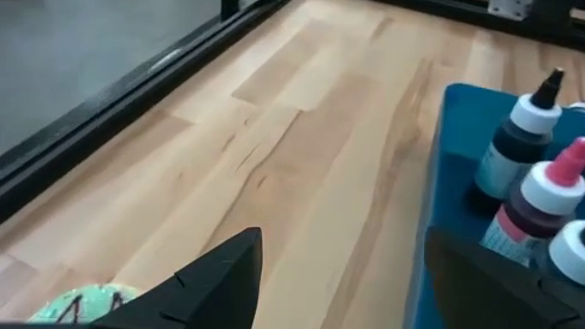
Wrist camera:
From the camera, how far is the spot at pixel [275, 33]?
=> 508 mm.
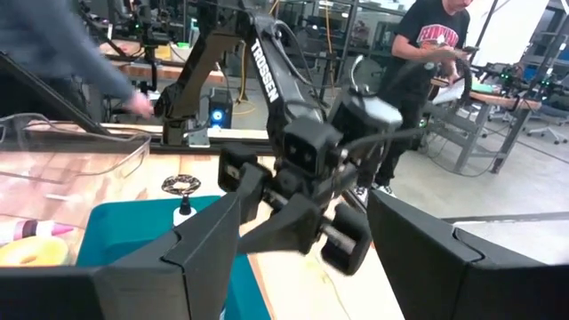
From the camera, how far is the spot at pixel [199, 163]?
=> 689 mm.
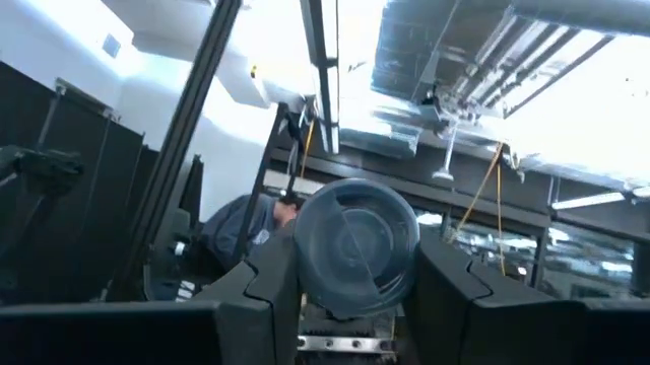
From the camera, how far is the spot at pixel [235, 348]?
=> 41 mm.
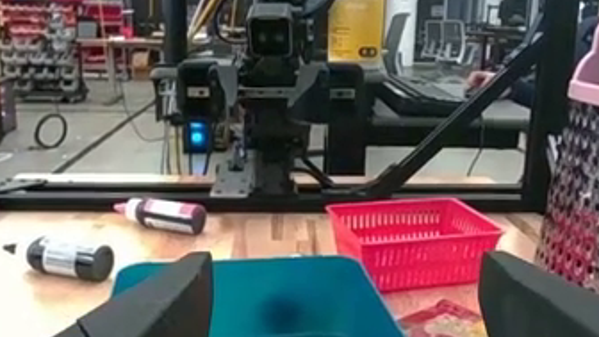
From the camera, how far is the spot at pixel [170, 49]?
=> 1165 mm.
